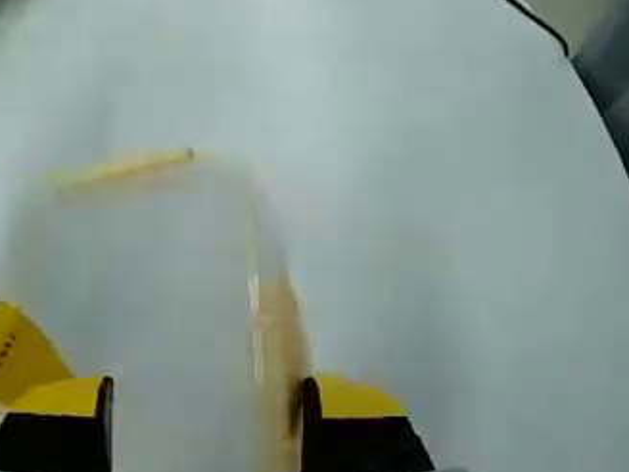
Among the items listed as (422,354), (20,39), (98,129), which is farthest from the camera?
(20,39)

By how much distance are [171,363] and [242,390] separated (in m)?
0.039

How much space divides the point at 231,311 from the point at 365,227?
0.080 m

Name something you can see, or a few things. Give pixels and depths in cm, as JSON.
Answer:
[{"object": "container", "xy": [158, 352], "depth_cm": 19.2}]

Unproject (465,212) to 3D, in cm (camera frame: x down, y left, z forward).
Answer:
(-1.1, -8.2, 21.0)

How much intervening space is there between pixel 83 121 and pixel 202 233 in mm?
140

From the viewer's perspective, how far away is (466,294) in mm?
194

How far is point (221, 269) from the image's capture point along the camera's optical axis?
0.207 meters

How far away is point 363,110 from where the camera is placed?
0.779ft

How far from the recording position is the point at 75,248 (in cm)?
21.6

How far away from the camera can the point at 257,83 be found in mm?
252

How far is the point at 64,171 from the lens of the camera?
23.9cm

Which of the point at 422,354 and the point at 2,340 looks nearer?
the point at 2,340

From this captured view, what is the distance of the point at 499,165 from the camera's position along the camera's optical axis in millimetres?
218

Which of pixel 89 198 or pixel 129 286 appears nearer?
pixel 129 286

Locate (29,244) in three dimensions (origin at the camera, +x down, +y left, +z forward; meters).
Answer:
(0.010, 0.184, 0.219)

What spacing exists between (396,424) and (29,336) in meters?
0.099

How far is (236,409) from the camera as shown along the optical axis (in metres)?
0.180
